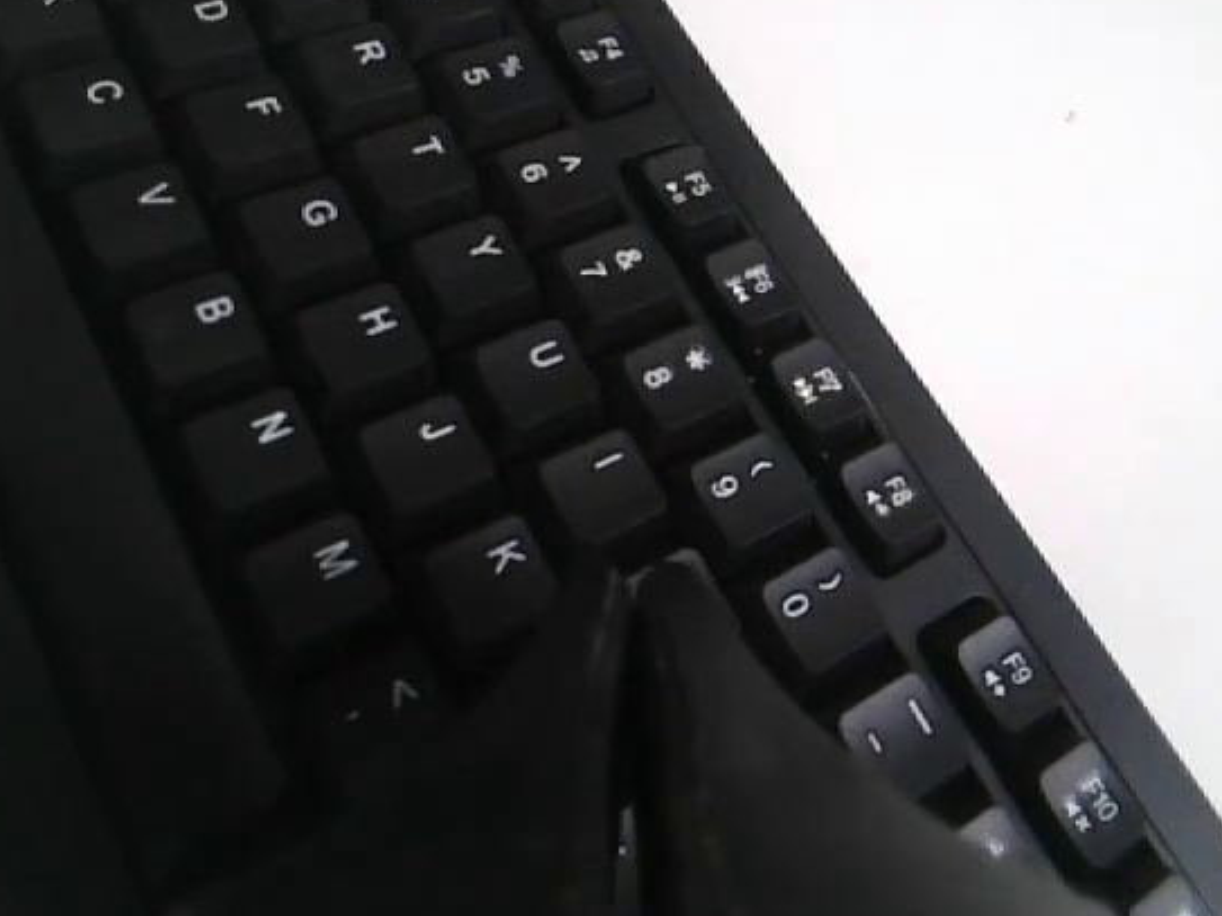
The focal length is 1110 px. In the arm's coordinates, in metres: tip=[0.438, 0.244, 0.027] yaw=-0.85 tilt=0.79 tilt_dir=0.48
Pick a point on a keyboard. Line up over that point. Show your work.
Keyboard: pixel (361, 277)
Where the gripper would land: (588, 723)
Error right in the image ≈ -0.033 m
Error up in the image ≈ 0.060 m
Image right, in the arm's axes = (cos(yaw), sin(yaw)) = (cos(-0.85), sin(-0.85)) = (0.660, -0.751)
Image up, in the arm's axes = (-sin(yaw), cos(yaw)) = (0.751, 0.660)
Move = error right · image right + error up · image up = -0.033 · (0.660, -0.751) + 0.060 · (0.751, 0.660) = (0.023, 0.064) m
New position = tip + move = (0.438, 0.244) + (0.023, 0.064) = (0.461, 0.308) m
Distance to move = √(0.023² + 0.064²) = 0.068 m
Lined up already (within 0.02 m)? 0.068 ≥ 0.02, so no
